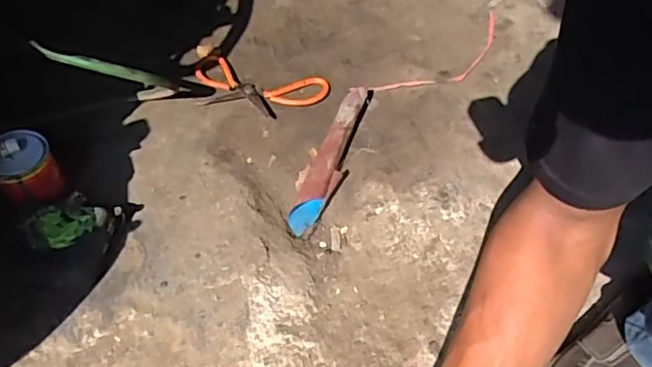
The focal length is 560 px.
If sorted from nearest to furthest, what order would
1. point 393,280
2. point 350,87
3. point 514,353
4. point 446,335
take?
point 514,353
point 446,335
point 393,280
point 350,87

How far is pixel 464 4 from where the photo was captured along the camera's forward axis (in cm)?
97.3

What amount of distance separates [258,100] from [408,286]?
1.141 feet

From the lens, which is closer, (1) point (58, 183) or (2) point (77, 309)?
(2) point (77, 309)

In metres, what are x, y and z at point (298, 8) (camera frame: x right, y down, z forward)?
(-0.048, -0.302, 0.965)

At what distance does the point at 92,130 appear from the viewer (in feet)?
2.543

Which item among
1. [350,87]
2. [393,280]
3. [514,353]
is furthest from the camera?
[350,87]

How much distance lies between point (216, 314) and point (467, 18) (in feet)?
2.155

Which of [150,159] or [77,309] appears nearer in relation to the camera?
[77,309]

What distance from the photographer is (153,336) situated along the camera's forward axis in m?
0.607

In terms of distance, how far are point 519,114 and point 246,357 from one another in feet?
1.638

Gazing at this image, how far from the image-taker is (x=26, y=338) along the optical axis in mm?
591

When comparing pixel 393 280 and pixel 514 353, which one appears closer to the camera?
pixel 514 353

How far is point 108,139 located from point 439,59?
0.513m

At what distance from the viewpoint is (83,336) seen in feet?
1.962

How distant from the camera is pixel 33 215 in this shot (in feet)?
2.090

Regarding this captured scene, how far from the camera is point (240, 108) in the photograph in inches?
31.70

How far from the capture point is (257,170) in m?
0.755

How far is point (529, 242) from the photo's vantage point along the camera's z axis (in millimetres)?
411

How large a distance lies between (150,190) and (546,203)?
48.9cm

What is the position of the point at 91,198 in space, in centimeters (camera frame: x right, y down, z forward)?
(-29.6, 1.8, 70.3)

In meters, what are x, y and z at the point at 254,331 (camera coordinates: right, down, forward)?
(-0.076, 0.159, 0.596)

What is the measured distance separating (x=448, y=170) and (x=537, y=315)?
34.5 cm
